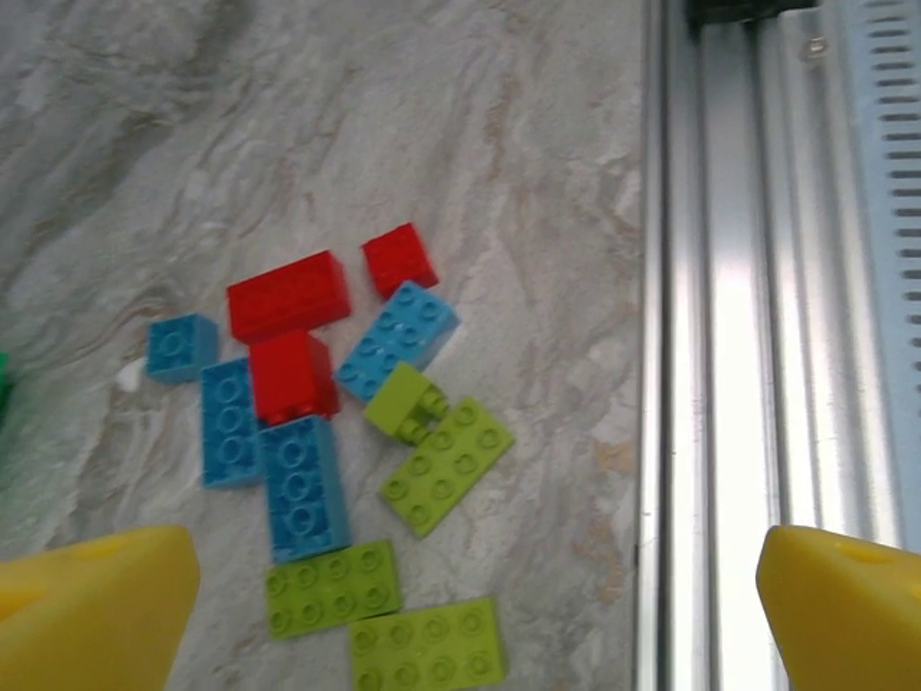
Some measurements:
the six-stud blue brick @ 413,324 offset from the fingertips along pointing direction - 193 mm
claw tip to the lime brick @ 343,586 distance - 194 mm
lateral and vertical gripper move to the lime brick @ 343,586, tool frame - left 60 mm, then down 141 mm
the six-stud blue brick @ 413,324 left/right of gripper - left
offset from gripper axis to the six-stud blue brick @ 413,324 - left 31 mm, then down 41 mm
